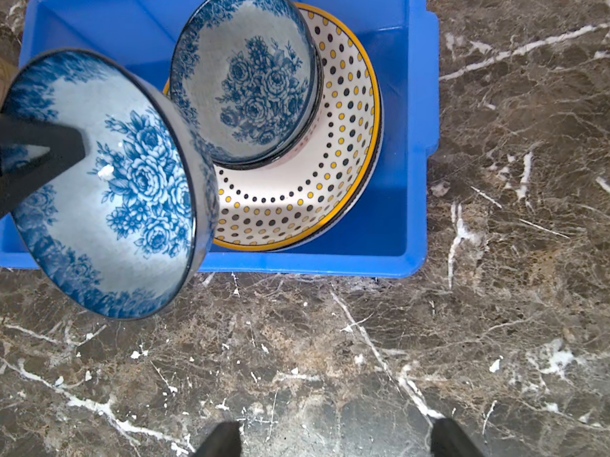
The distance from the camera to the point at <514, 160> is 28.2 cm.
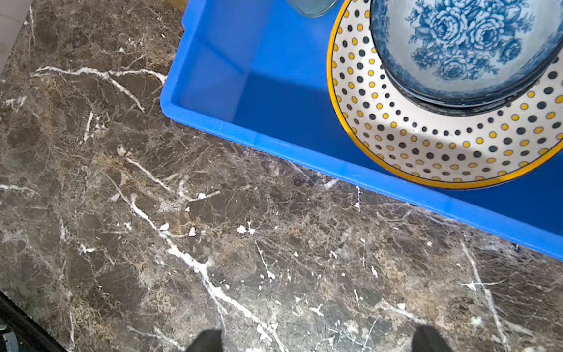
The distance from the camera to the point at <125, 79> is 46.8 cm.
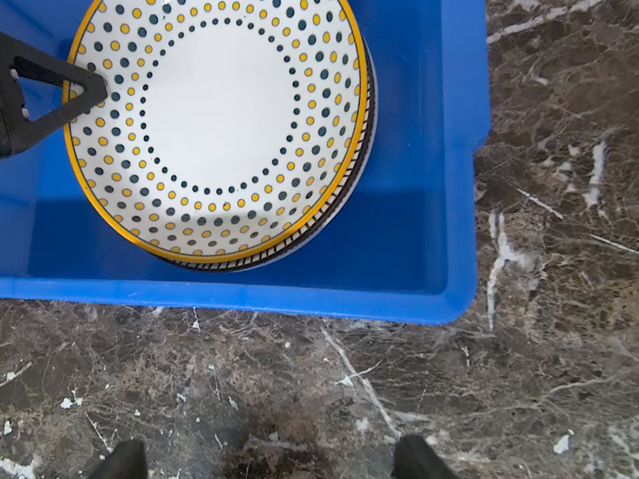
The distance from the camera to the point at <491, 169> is 28.8 cm.
